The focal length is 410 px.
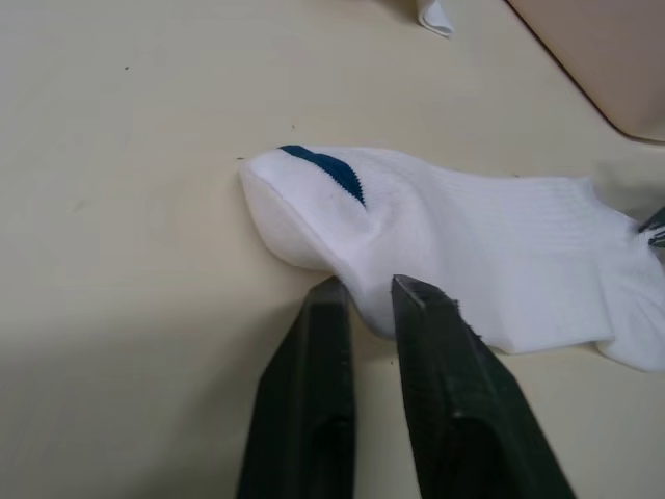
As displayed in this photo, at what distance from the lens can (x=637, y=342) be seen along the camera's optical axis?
158 mm

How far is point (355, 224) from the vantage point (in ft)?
0.353

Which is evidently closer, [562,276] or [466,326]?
[466,326]

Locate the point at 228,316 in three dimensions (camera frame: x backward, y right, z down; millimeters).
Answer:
(-97, -25, 16)

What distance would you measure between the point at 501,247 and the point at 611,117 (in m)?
0.257

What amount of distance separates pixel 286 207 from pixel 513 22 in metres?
0.377

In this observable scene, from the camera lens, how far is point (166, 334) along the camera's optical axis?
9.0cm

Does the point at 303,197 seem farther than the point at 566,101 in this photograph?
No

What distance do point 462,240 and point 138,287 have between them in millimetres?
103

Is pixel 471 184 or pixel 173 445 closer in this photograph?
pixel 173 445

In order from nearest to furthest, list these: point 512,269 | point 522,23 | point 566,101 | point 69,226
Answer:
point 69,226
point 512,269
point 566,101
point 522,23

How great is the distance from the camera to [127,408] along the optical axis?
0.080 m

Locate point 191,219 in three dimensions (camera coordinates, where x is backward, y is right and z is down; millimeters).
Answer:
(-107, -37, -7)

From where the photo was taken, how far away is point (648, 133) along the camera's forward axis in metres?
0.339

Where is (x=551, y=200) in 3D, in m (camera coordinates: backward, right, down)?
(-0.187, 0.100, -0.022)

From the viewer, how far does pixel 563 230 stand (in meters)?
0.178

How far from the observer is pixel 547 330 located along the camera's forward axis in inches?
5.58

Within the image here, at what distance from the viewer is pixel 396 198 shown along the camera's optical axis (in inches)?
4.67

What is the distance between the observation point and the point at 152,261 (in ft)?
0.319

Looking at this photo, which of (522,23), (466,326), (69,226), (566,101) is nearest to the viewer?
(466,326)

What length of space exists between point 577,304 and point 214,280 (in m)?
0.134

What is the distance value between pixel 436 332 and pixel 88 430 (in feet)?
0.217

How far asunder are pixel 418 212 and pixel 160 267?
0.070m
